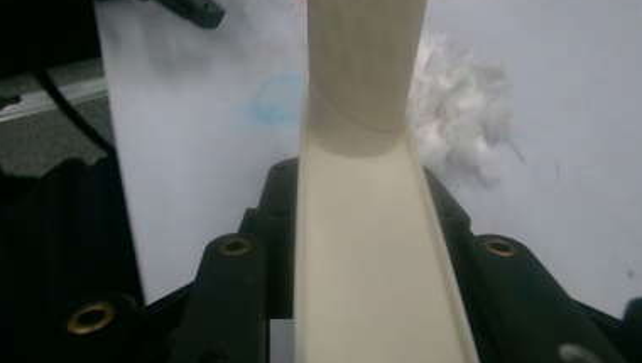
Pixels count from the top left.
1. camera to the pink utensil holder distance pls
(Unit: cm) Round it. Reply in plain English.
I don't see the pink utensil holder anywhere in the frame.
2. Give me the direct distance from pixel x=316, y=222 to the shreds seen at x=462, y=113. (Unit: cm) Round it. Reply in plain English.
The direct distance between pixel x=316, y=222 and the shreds seen at x=462, y=113 works out to 17 centimetres.
